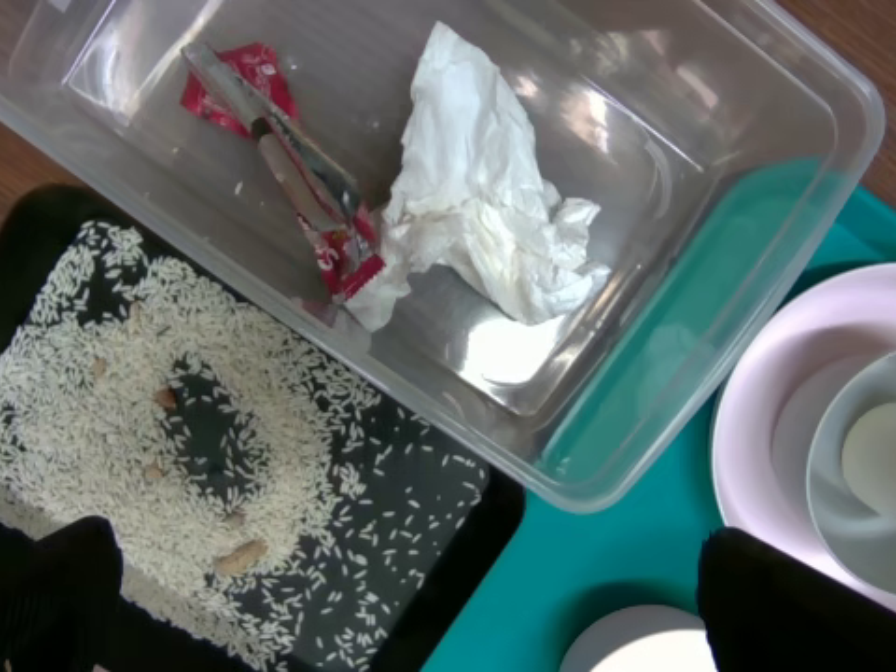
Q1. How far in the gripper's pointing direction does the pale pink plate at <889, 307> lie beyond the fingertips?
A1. That'd be 0.215 meters.

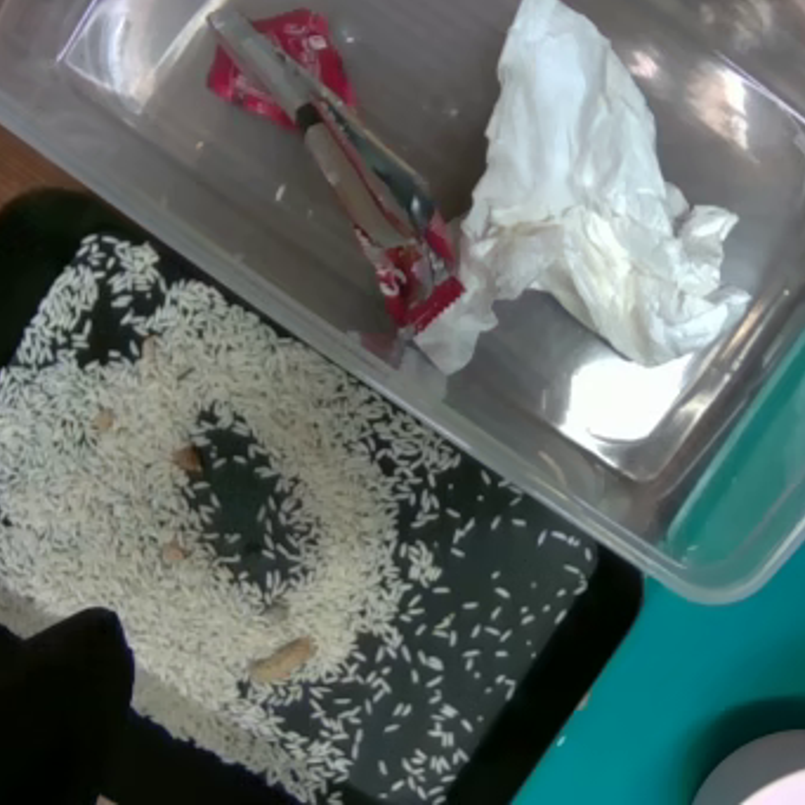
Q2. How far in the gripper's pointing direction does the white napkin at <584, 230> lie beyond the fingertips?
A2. That'd be 0.190 meters.

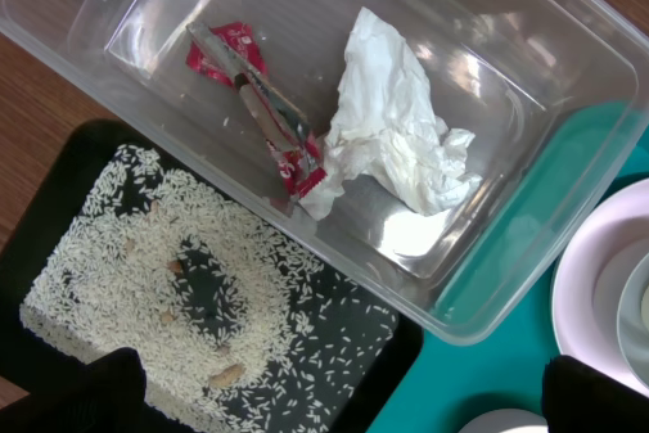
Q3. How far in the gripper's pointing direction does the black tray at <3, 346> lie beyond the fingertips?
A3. That'd be 0.168 meters.

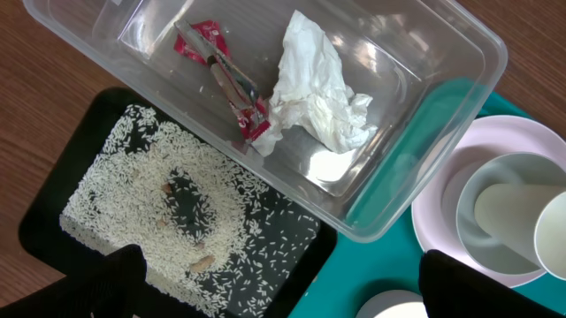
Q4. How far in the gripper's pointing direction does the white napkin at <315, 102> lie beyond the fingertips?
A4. That'd be 0.190 meters.

